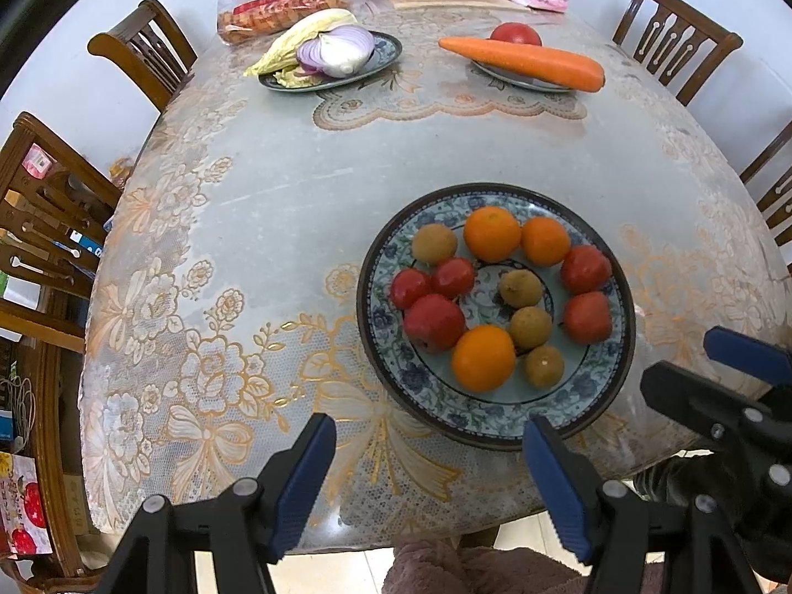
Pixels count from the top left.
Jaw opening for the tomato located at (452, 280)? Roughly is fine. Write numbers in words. One inch
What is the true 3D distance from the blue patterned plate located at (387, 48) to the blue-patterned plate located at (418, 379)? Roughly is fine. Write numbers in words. Sixteen inches
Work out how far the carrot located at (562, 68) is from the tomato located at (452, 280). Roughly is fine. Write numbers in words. Eleven inches
